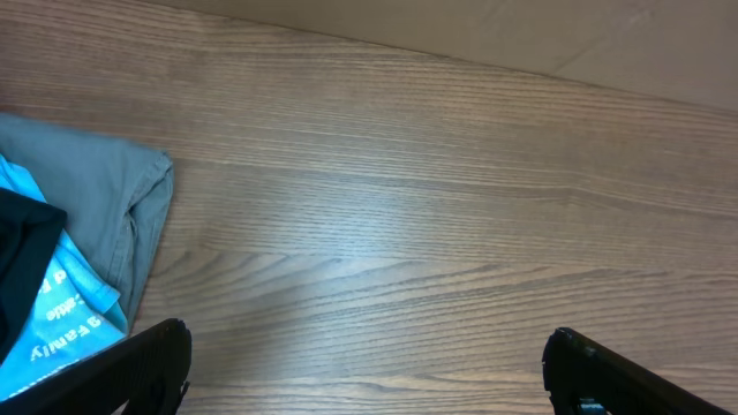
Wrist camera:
Give the distance from the end effector fingertips to the dark fabric at [31, 220]. Answer in cm. Digits only. Answer: 25.8
